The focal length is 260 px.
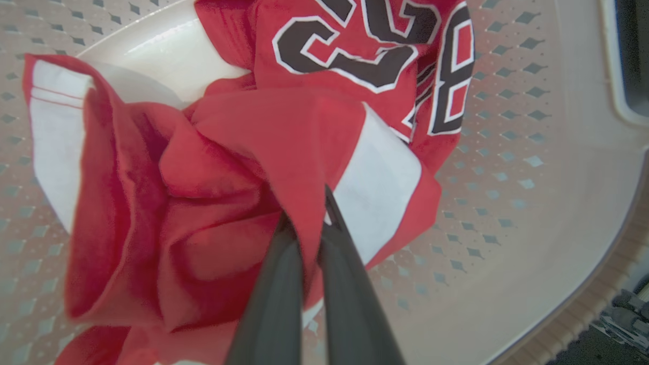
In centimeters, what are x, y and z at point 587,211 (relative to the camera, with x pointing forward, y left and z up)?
(11.3, -11.7, -1.3)

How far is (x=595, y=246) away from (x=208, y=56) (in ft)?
0.772

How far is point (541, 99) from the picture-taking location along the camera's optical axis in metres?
0.126

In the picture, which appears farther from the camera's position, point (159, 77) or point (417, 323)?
point (159, 77)

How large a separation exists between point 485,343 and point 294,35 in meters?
0.178

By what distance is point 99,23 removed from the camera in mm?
142

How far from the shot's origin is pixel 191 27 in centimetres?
16.7

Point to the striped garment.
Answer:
[377,183]

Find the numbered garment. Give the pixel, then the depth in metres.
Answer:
(364, 47), 0.143 metres

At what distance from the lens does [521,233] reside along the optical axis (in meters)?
0.129

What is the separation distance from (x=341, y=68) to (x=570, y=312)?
0.492ft

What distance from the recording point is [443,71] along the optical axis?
12.6 centimetres

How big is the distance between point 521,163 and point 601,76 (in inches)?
2.03

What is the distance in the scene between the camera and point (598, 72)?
0.102m

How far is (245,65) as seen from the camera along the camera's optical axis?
17.1 cm

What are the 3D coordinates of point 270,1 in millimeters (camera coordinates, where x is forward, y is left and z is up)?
(145, 31, 105)

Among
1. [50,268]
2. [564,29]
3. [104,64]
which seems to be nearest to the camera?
[564,29]

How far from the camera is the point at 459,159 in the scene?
17.4cm

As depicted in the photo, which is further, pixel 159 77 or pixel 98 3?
pixel 159 77
